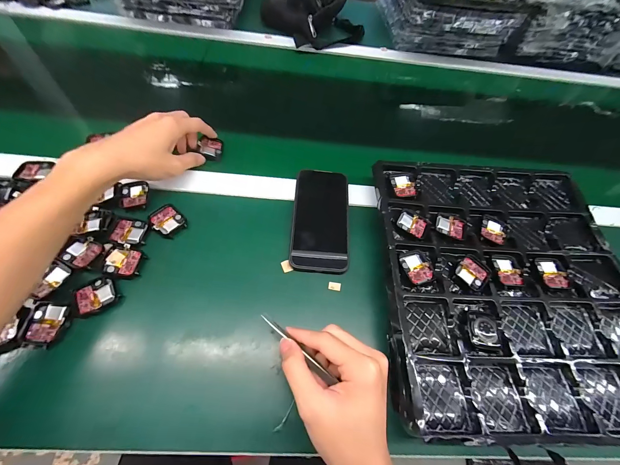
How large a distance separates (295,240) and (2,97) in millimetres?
1386

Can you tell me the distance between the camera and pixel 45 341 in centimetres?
27.7

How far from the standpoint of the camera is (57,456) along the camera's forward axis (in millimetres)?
778

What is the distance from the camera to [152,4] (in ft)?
1.952

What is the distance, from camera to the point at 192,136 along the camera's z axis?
42.1 centimetres

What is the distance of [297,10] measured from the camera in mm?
619

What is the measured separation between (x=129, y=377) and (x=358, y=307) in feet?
0.859

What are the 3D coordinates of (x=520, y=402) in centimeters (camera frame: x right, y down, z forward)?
(21.1, 17.1, 26.9)

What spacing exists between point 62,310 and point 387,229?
0.380m

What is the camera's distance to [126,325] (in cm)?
29.9

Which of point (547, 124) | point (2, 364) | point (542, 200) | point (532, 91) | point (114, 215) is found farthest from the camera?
point (547, 124)

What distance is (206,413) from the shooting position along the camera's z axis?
0.895ft

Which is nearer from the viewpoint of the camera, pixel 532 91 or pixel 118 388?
pixel 118 388

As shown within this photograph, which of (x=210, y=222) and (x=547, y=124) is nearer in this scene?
(x=210, y=222)

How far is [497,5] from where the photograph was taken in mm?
586

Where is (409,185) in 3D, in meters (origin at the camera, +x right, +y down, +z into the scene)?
(0.145, -0.069, 0.391)

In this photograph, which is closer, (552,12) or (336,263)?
(336,263)

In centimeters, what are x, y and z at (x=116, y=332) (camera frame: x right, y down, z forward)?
(-21.2, 11.0, 29.4)

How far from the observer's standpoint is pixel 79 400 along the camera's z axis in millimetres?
267

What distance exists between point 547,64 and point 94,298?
3.684ft

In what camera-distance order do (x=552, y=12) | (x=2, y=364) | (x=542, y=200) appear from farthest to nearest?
(x=552, y=12)
(x=542, y=200)
(x=2, y=364)

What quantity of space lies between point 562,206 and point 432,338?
12.50 inches

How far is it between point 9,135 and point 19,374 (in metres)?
0.766
